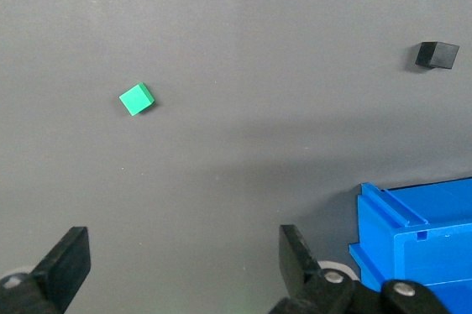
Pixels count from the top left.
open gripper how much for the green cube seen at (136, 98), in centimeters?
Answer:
Roughly 4.2 centimeters
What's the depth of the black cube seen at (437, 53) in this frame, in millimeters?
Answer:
Roughly 472 millimeters
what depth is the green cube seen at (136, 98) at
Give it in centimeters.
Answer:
Roughly 49.0 centimeters
